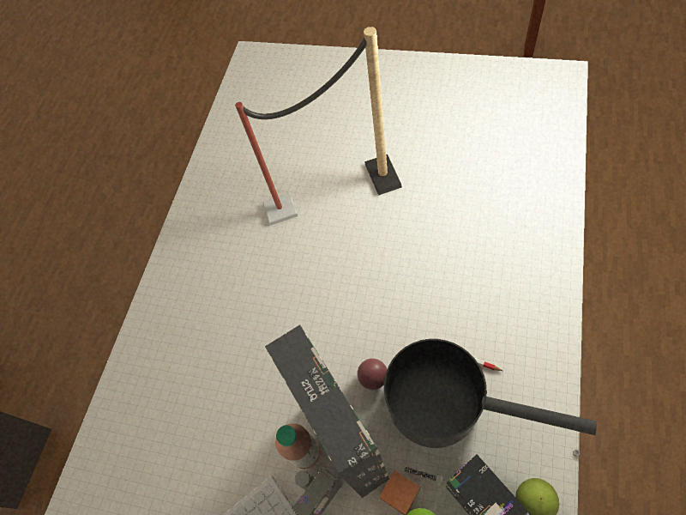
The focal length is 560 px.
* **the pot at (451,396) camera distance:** 101.2 cm.
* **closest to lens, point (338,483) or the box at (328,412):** The box at (328,412).
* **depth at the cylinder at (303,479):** 92.5 cm.
